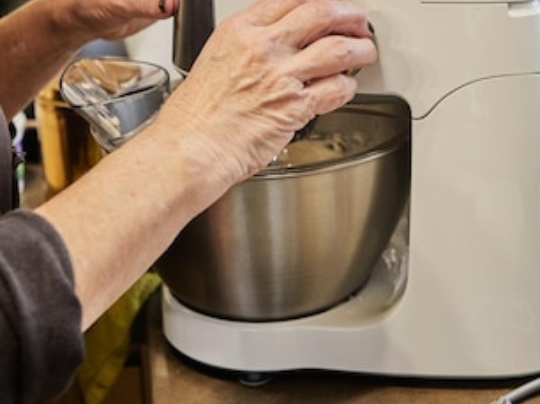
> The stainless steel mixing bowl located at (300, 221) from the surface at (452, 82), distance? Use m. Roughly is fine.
0.15 m.
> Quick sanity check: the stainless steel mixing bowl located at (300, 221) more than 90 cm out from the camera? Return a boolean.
True
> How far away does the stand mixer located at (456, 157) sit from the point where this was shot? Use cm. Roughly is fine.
149 cm.
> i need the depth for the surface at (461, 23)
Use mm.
1468 mm.
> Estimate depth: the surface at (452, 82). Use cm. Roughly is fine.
148 cm.
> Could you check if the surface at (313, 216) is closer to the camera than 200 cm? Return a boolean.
True
